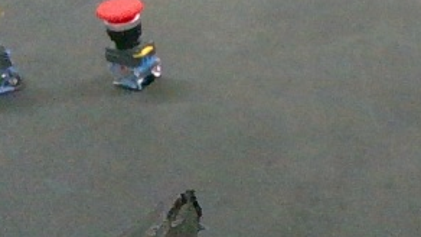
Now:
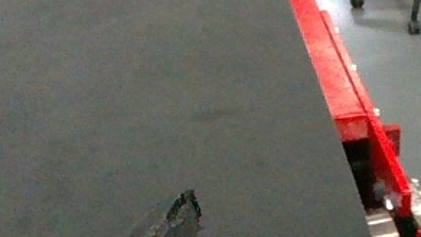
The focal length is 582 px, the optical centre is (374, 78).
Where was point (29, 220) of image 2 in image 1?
out of view
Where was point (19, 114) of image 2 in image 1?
[261, 142]
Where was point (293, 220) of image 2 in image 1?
out of view
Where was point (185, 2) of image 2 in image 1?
[419, 25]
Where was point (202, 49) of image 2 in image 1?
out of view
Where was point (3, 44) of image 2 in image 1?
[241, 51]
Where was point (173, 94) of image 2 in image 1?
out of view
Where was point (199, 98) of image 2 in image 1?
out of view
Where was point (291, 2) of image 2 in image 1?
out of view
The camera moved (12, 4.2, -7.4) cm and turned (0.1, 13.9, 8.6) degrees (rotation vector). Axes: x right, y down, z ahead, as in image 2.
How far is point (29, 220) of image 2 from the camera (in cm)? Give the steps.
Same point in image 1: out of view, so can't triangulate
Estimated depth ≈ 40.1 cm
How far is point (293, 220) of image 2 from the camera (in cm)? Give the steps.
Same point in image 1: out of view, so can't triangulate
Estimated depth ≈ 40.7 cm
